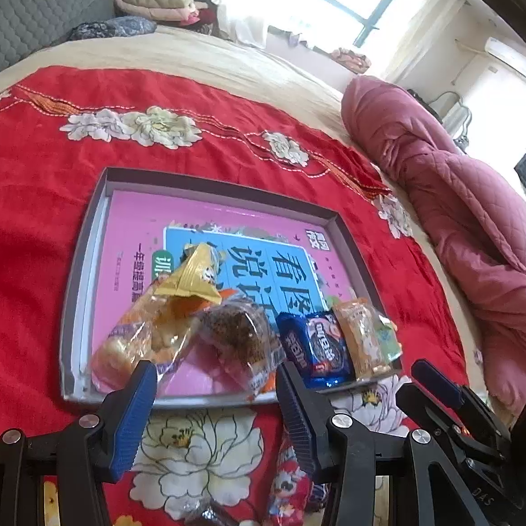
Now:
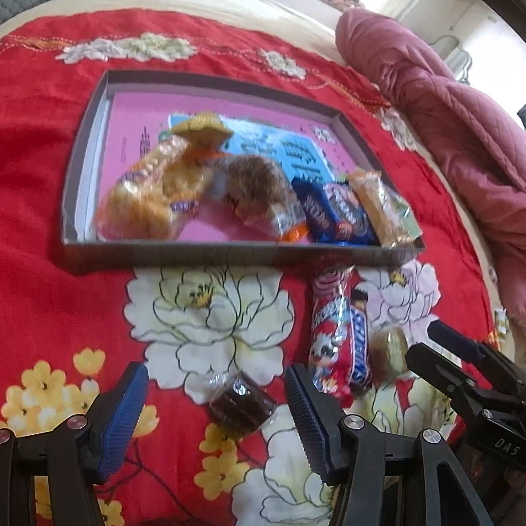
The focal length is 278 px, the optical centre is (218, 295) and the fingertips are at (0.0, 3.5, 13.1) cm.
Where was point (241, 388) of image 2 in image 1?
[210, 515]
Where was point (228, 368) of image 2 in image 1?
[201, 493]
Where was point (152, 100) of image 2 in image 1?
[149, 205]
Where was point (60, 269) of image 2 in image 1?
[60, 410]
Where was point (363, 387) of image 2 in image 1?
[321, 504]
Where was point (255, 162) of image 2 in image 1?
[239, 319]
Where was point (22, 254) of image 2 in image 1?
[24, 389]
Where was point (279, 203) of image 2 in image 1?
[258, 362]
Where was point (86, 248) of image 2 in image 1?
[84, 404]
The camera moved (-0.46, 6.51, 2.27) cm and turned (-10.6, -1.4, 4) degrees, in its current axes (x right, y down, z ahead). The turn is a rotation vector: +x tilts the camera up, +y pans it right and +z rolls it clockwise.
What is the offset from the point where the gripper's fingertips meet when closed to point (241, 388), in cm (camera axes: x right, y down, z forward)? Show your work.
Match in image 1: (210, 515)
Lens distortion: too large to triangulate
Depth by eye ≈ 13.5 cm
Right of the camera ≈ 1.2 cm
Down from the camera ≈ 4.7 cm
From the fingertips = (right, down, depth) - fingertips = (1.2, 4.7, 13.5) - (0.0, 3.5, 13.1) = (1.2, 1.2, 0.4) cm
Is that point where the fingertips would close? maybe
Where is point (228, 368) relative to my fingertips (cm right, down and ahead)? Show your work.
Match in image 1: (201, 493)
Lens distortion: too large to triangulate
Depth by eye ≈ 15.6 cm
Right of the camera = (x - centre x) * depth / focal length = (228 - 218) * 15.6 / 278 = 0.6 cm
Down from the camera = (y - centre y) * depth / focal length = (368 - 295) * 15.6 / 278 = 4.1 cm
From the fingertips = (right, down, depth) - fingertips = (0.6, 4.1, 15.6) - (0.0, 3.5, 13.1) = (0.6, 0.6, 2.5) cm
Is that point where the fingertips would close? no
